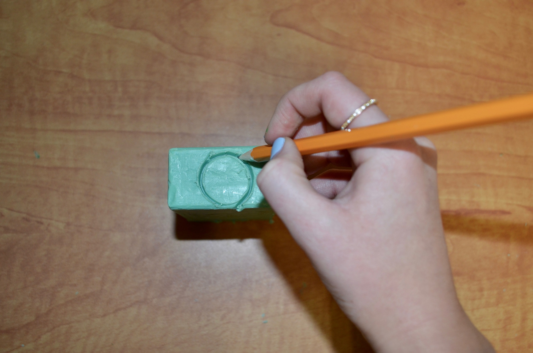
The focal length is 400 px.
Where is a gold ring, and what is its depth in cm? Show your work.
Location: (357, 114)
Opposite edges: (340, 129), (375, 99)
Size in pixels = √((375 - 340)² + (129 - 99)²) = 46 px
Physical size ≈ 1.8 cm
Depth = focal length · physical size / size in pixels = 400 · 1.8 / 46 = 15.7 cm
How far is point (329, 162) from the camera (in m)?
0.193
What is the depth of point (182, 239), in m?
0.213
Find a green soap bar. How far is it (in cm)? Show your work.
Location: (214, 184)
Opposite edges: (169, 170), (273, 212)
Size in pixels = √((273 - 169)² + (212 - 170)²) = 112 px
Physical size ≈ 5.1 cm
Depth = focal length · physical size / size in pixels = 400 · 5.1 / 112 = 18.2 cm
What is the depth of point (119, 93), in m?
0.226
